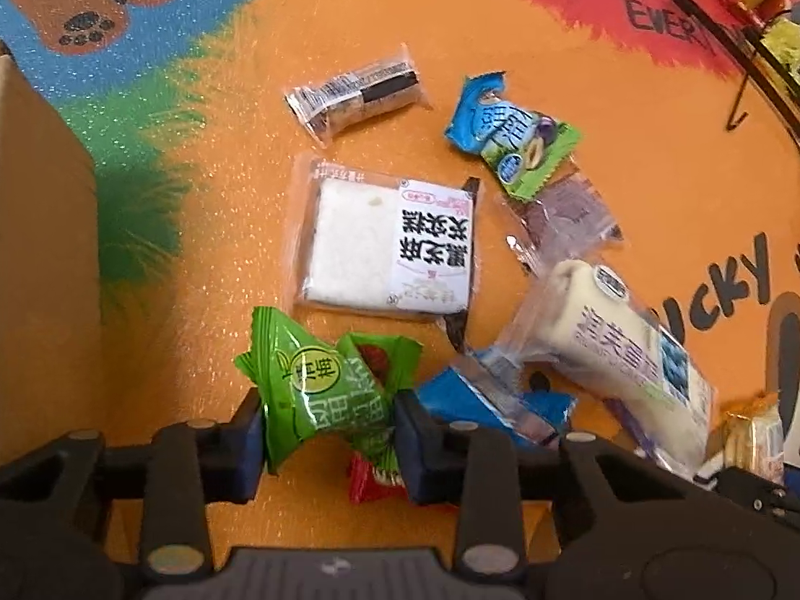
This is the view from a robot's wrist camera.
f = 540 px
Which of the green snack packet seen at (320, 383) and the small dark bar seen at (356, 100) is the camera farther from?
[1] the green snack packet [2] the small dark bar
2
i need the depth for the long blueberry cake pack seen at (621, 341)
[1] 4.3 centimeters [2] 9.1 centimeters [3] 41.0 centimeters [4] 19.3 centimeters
4
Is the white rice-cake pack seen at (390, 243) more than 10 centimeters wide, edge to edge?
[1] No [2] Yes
1
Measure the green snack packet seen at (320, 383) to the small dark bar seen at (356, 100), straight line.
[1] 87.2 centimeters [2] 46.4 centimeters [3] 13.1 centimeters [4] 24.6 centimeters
3
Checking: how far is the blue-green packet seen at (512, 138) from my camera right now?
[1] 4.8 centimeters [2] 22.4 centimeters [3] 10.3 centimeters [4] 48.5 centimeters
2
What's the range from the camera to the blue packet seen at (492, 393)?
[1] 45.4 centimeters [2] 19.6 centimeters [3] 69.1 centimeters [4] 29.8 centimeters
2
